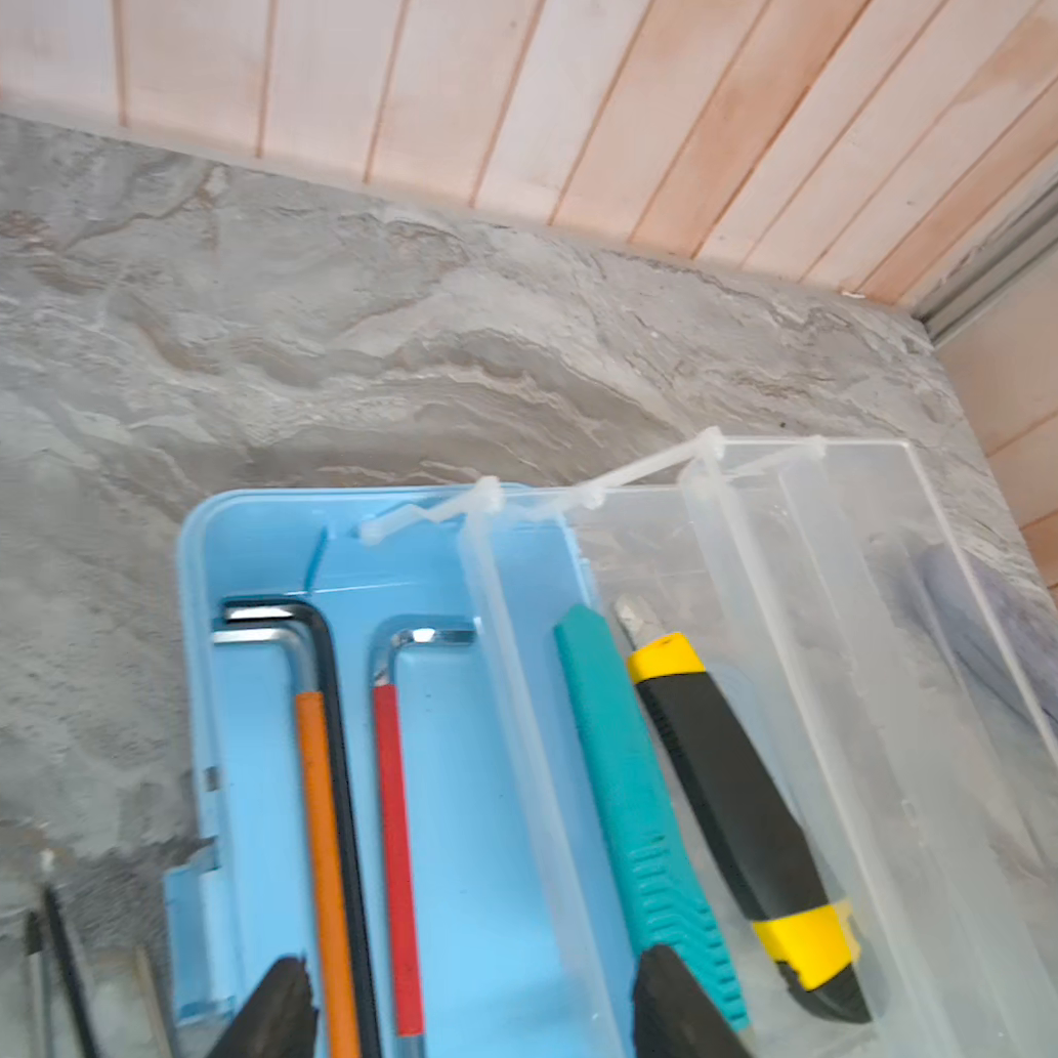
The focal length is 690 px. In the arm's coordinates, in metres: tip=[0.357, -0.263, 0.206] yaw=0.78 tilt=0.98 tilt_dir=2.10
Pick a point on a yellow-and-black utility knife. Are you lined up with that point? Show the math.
Yellow-and-black utility knife: pixel (735, 814)
Going straight down, the gripper lands at: (282, 983)
Offset right in the picture ≈ 0.144 m
Offset up in the picture ≈ 0.049 m
Picture right, in the arm's axes = (cos(yaw), sin(yaw)) = (cos(0.78), sin(0.78)) = (0.711, 0.703)
Picture up, in the arm's axes = (-sin(yaw), cos(yaw)) = (-0.703, 0.711)
Move = offset right * picture right + offset up * picture up = 0.144 * (0.711, 0.703) + 0.049 * (-0.703, 0.711) = (0.068, 0.136) m
Goal = tip + move = (0.357, -0.263) + (0.068, 0.136) = (0.425, -0.127) m
Distance to move = sqrt(0.068^2 + 0.136^2) = 0.152 m
Lined up (within 0.02 m)? 0.152 >= 0.02, so no
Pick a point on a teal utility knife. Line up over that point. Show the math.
Teal utility knife: pixel (640, 814)
Going straight down, the gripper lands at: (282, 983)
Offset right in the picture ≈ 0.104 m
Offset up in the picture ≈ 0.047 m
Picture right, in the arm's axes = (cos(yaw), sin(yaw)) = (cos(0.78), sin(0.78)) = (0.711, 0.703)
Picture up, in the arm's axes = (-sin(yaw), cos(yaw)) = (-0.703, 0.711)
Move = offset right * picture right + offset up * picture up = 0.104 * (0.711, 0.703) + 0.047 * (-0.703, 0.711) = (0.041, 0.107) m
Goal = tip + move = (0.357, -0.263) + (0.041, 0.107) = (0.398, -0.156) m
Distance to move = sqrt(0.041^2 + 0.107^2) = 0.115 m
Already lined up (within 0.02 m)? 0.115 >= 0.02, so no
